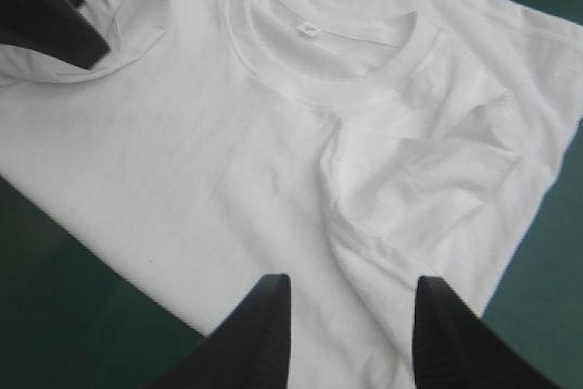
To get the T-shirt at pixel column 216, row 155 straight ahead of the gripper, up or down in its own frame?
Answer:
It's down.
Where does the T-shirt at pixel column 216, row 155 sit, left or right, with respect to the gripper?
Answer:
Left, I think.
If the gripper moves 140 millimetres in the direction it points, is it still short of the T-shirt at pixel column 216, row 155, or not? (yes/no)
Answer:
yes
